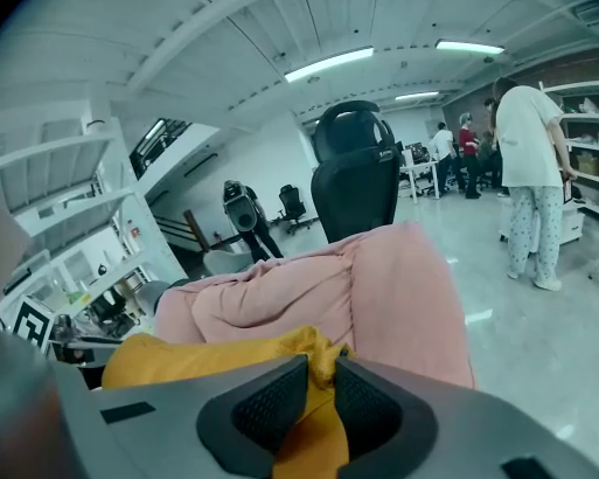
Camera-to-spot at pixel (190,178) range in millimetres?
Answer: 4339 mm.
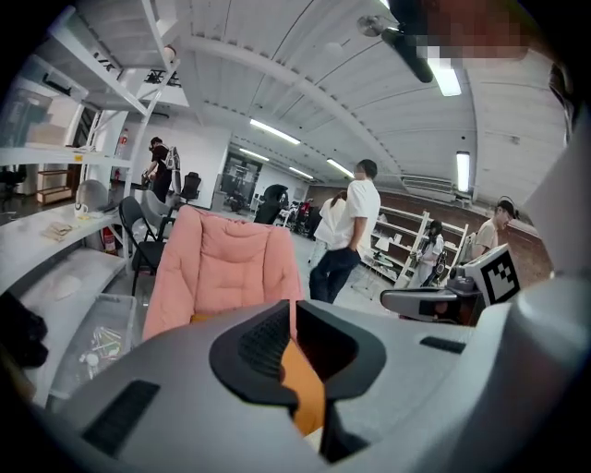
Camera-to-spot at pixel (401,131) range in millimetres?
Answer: 1751 mm.
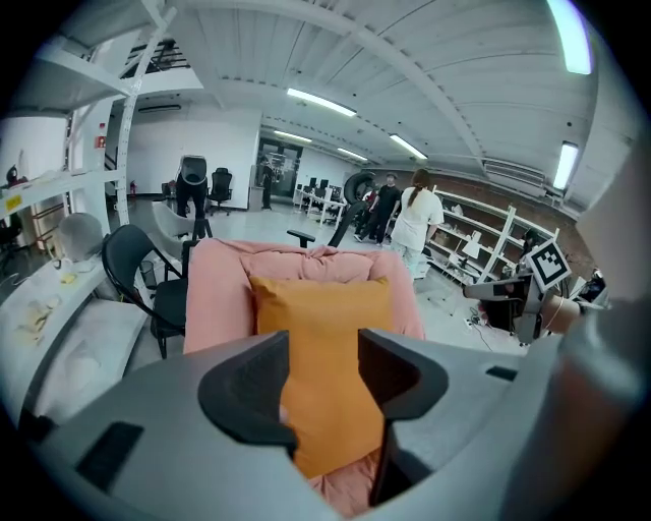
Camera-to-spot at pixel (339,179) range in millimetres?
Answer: 5317 mm.
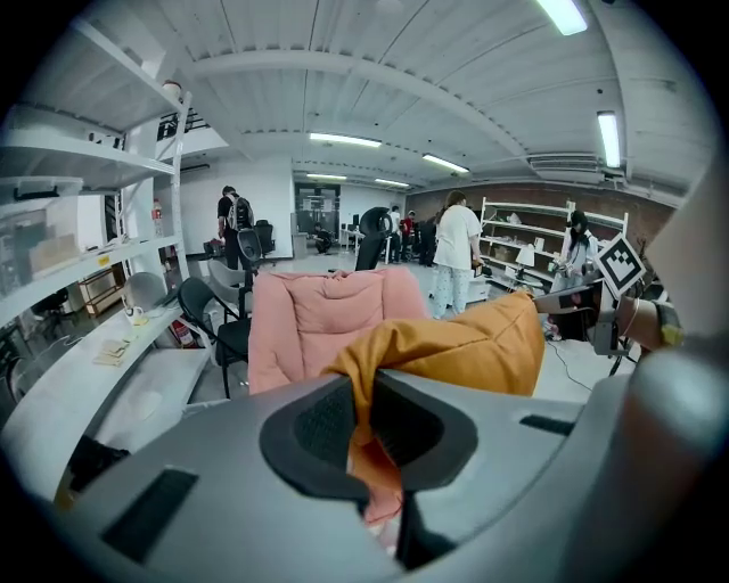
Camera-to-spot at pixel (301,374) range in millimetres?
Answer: 535 mm.
